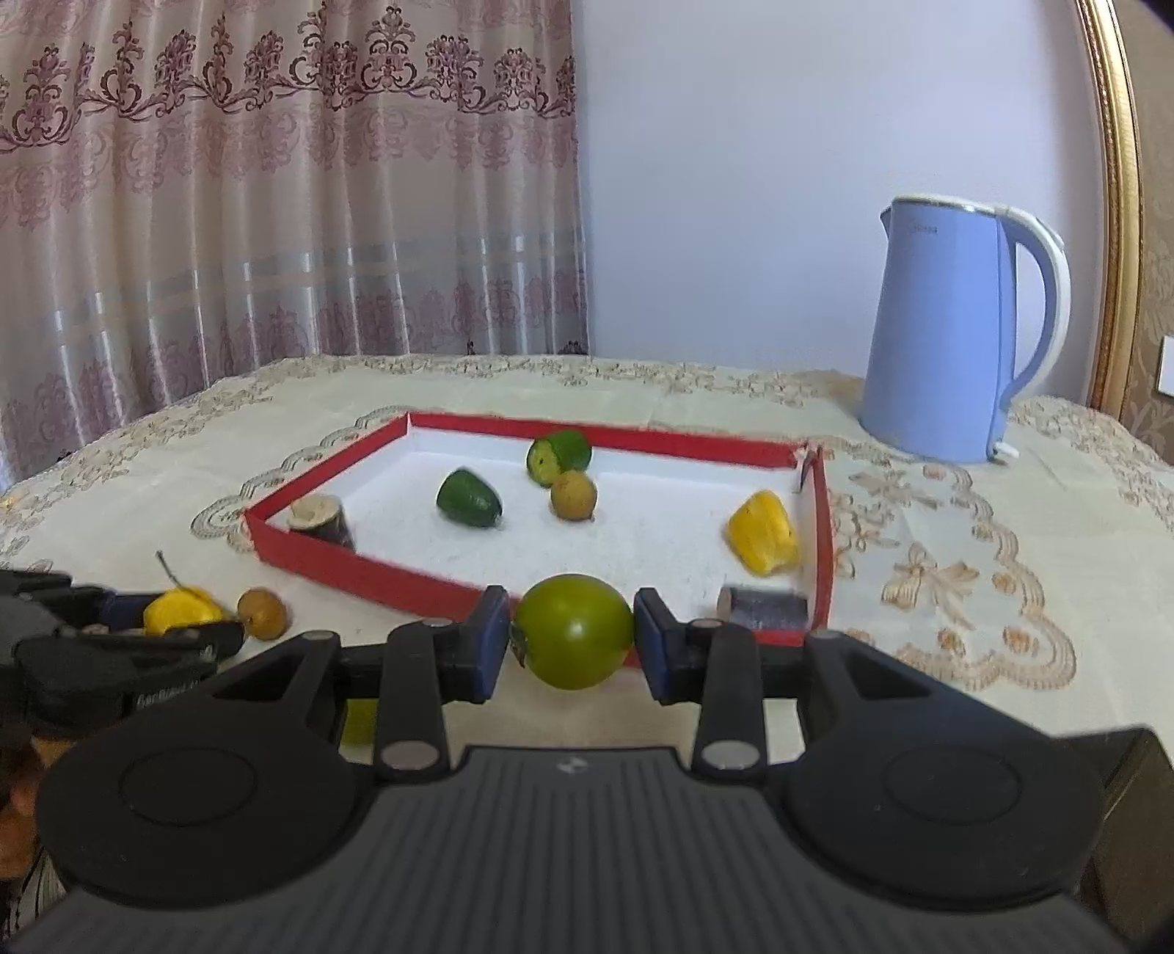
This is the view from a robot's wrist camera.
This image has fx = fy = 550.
Q1. If I put my fingers on the left side of the yellow fruit near (760,531), from the camera's view, are they between the yellow fruit near (760,531) and the green tomato near (572,624)?
A1. Yes.

Q2. If crop_x is updated from the green tomato near (572,624)'s center x to the blue kettle's center x, does the crop move toward the right or left?
A2. Right.

Q3. If I crop a thin strip at a time from the left side, which of the blue kettle or the yellow fruit near (760,531) stays in the picture longer?
A3. The blue kettle.

Q4. If the robot collected items in top-down order as shown in the photo, which of the blue kettle or the yellow fruit near (760,531) would be collected earlier?
A4. The blue kettle.

